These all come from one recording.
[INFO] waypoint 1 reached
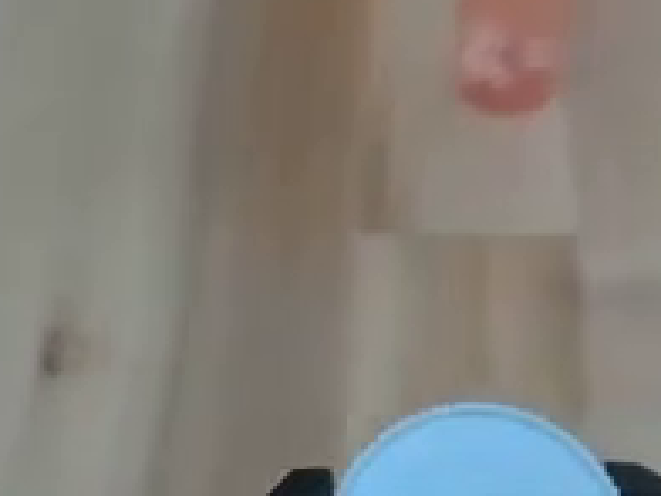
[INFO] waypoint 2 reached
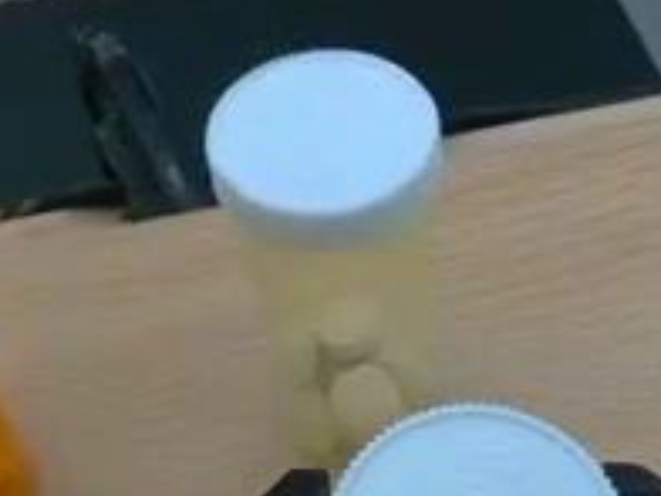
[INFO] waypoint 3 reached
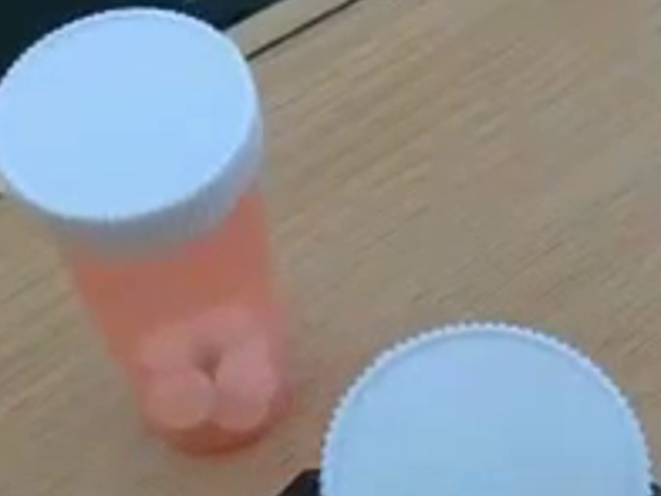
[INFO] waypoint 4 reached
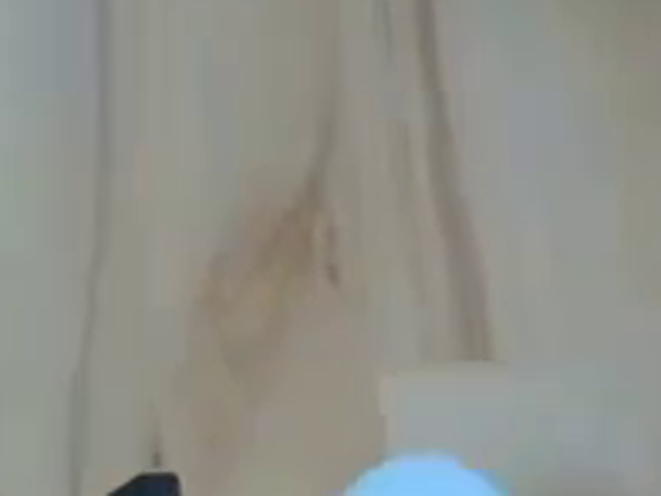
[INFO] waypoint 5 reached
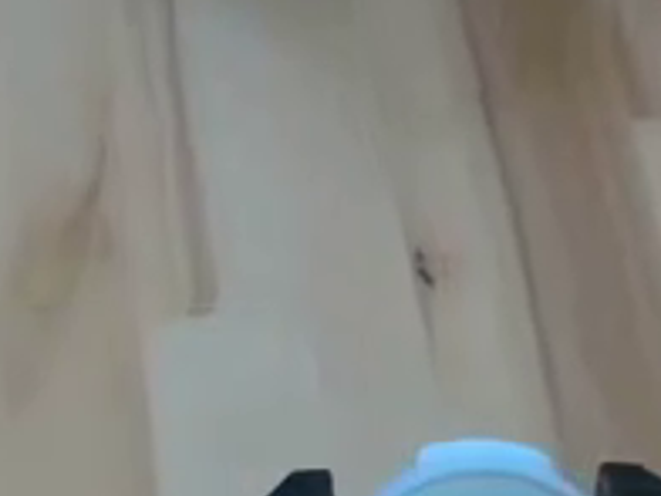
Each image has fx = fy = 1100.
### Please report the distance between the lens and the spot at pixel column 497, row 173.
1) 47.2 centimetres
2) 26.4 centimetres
2

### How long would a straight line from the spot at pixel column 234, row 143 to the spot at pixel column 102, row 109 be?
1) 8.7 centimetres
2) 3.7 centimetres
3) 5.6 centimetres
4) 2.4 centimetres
2

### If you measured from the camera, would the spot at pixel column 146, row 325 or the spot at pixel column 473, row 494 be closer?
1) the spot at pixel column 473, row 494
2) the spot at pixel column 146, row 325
1

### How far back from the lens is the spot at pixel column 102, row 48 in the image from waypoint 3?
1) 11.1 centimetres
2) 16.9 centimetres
1

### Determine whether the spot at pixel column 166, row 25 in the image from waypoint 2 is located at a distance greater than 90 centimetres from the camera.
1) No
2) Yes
2

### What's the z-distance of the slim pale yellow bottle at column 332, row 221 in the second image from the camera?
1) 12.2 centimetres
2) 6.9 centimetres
1

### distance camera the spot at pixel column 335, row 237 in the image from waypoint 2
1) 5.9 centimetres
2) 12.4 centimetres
2

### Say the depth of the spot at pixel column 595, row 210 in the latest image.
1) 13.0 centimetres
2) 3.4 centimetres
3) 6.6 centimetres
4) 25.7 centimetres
4

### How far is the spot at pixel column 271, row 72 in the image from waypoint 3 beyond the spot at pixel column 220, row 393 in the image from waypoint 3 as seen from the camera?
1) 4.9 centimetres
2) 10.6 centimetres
1

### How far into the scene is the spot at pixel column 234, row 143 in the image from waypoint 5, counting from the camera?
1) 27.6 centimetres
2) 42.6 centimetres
1

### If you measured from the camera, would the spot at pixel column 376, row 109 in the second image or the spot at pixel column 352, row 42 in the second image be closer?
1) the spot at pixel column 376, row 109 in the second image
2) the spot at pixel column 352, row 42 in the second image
1

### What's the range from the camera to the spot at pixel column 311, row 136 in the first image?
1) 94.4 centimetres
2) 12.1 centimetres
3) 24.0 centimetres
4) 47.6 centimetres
3

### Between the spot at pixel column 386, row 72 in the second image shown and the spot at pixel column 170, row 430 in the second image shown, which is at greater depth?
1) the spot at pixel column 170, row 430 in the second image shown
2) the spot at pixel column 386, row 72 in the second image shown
1

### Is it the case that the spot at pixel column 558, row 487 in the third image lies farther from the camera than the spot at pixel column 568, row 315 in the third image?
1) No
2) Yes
1

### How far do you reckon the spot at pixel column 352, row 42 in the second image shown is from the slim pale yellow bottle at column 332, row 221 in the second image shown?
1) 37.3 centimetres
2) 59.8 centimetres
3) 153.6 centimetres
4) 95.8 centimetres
3

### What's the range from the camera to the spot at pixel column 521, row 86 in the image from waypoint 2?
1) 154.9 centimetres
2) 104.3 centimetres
1

